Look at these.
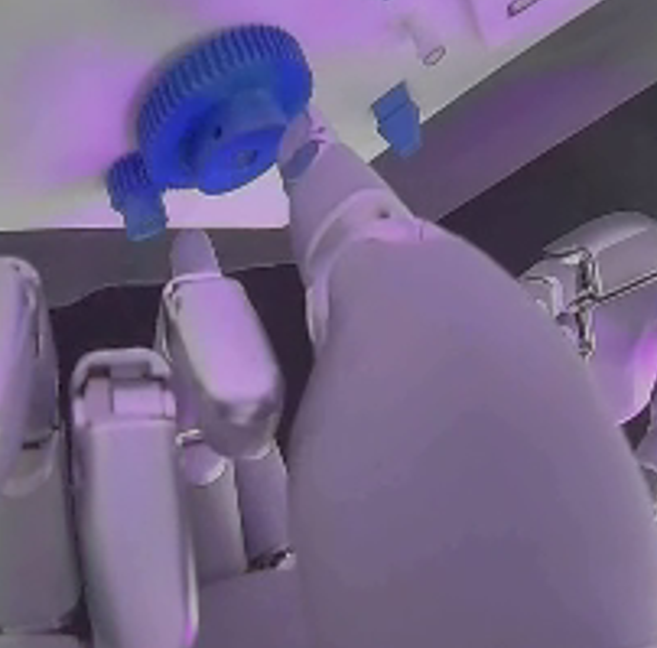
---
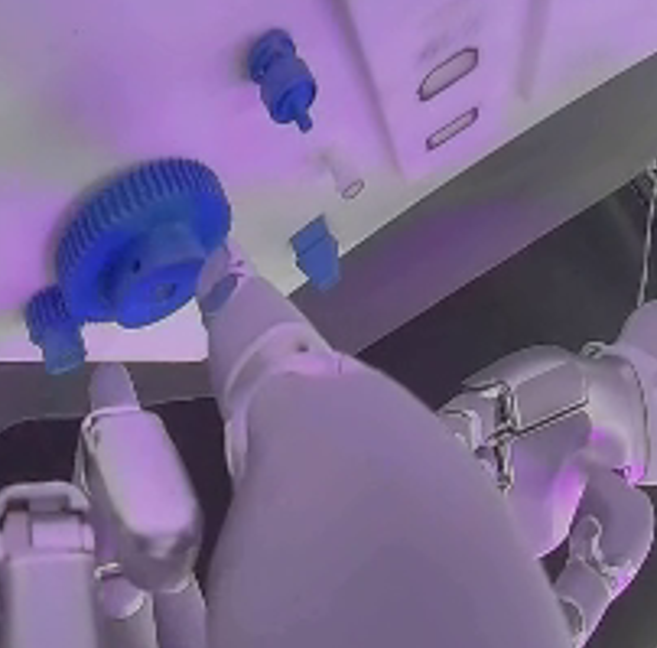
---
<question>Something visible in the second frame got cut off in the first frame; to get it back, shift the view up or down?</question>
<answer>up</answer>
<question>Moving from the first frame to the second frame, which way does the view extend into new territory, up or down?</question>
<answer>up</answer>
